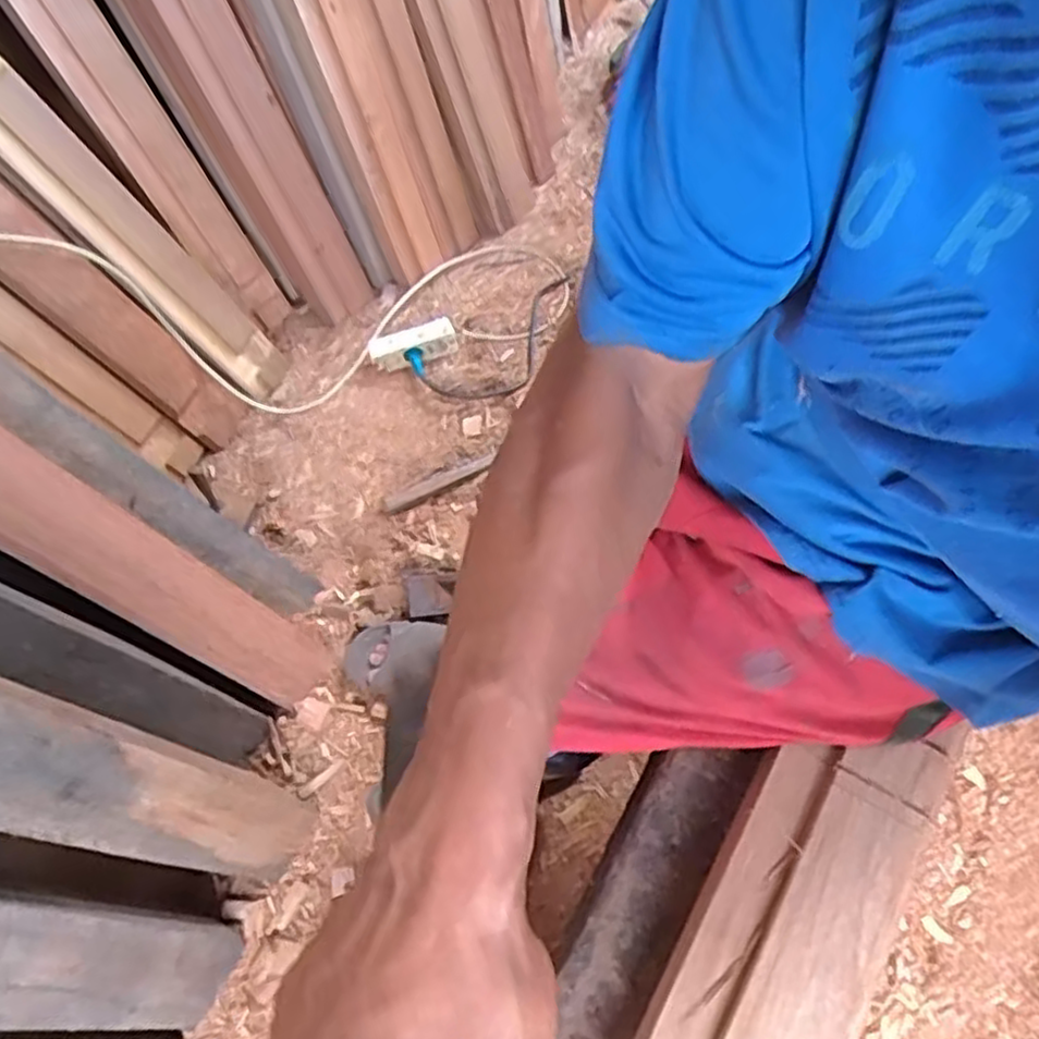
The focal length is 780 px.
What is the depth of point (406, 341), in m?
1.387
